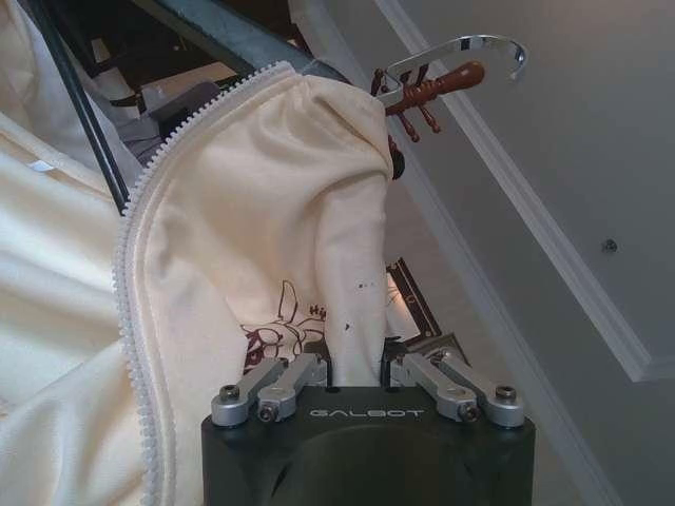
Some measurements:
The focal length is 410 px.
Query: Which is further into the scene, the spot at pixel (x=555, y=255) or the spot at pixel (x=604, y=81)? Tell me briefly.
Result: That would be the spot at pixel (x=555, y=255).
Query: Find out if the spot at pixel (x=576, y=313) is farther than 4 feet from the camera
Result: Yep.
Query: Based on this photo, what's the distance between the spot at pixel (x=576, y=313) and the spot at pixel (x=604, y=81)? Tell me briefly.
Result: It's about 4.6 feet.
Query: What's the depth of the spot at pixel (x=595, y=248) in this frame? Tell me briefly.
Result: Estimated at 8.1 feet.
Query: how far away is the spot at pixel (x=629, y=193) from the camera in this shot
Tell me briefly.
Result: 6.9 feet or so.
